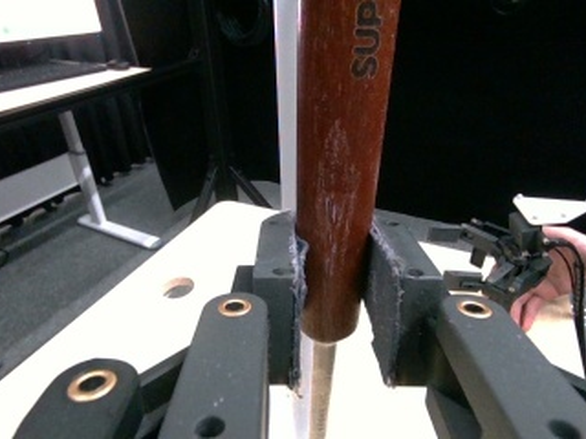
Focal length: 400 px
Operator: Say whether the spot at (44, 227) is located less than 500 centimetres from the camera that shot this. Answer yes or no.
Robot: yes
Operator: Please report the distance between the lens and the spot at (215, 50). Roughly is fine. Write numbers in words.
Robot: one hundred forty-three centimetres
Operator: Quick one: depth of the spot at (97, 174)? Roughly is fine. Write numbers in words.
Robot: two hundred twenty-eight centimetres
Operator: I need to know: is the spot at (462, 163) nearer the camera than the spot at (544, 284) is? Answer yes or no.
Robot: no
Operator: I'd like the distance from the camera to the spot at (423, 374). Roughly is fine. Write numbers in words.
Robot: eight centimetres
